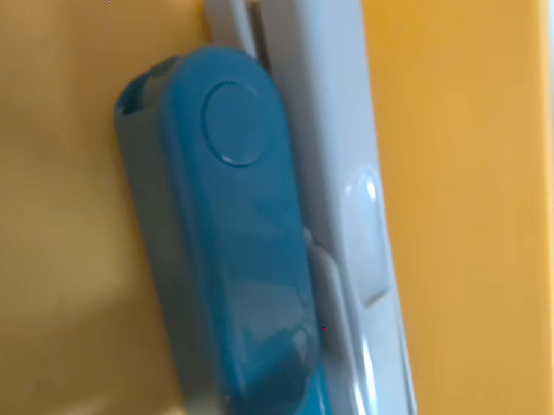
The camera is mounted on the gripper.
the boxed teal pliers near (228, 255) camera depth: 88 mm
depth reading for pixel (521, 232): 102 mm
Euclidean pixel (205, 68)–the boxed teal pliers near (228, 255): 36 mm
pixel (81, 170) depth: 96 mm
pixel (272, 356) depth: 95 mm
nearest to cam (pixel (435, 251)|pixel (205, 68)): pixel (205, 68)
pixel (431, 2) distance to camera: 104 mm
